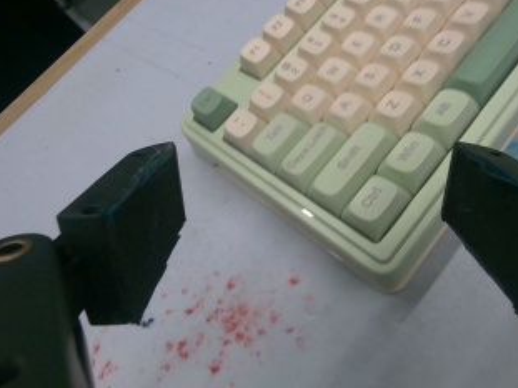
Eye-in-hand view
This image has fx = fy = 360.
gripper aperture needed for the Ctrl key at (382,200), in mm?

My estimate is 17 mm.

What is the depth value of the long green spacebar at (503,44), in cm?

Approximately 14.8 cm.

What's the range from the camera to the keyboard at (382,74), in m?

The keyboard at (382,74) sits about 0.161 m away.

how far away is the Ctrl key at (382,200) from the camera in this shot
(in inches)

About 5.2 in.

